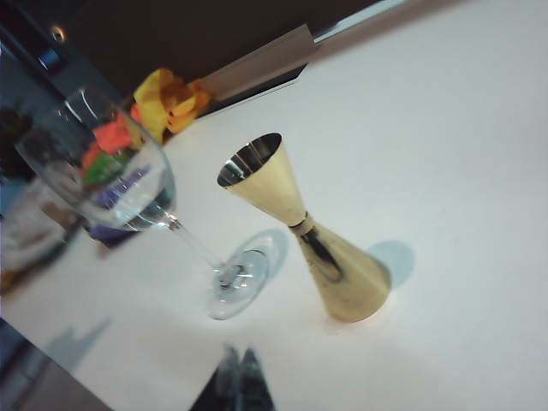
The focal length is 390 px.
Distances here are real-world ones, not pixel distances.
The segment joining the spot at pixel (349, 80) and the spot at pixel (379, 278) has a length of 369 mm.
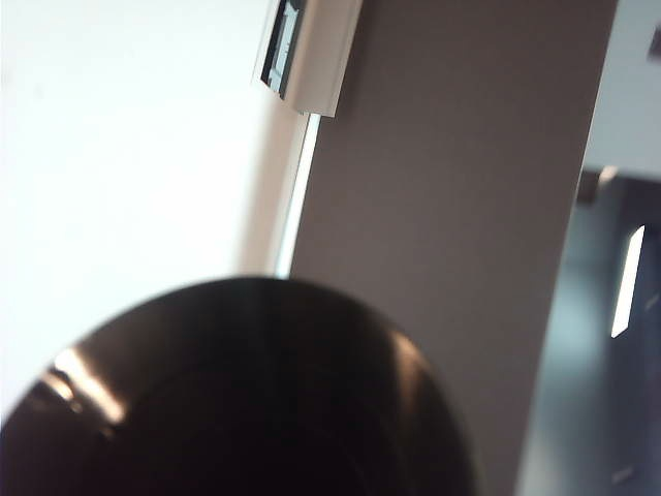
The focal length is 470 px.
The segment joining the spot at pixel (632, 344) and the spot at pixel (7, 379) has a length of 1704 mm.
